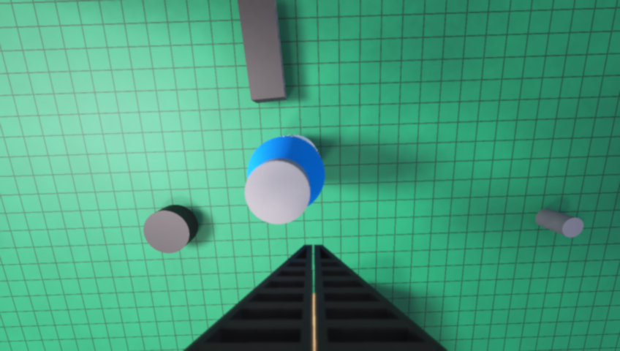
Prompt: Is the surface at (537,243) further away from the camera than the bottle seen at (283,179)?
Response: yes

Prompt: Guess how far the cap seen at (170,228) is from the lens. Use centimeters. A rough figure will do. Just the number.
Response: 24

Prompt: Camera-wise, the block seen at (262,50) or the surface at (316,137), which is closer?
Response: block seen at (262,50)

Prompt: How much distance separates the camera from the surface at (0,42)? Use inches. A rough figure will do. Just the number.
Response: 9

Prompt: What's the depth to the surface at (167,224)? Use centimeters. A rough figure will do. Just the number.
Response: 24

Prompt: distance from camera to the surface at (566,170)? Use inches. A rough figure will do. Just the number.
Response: 10

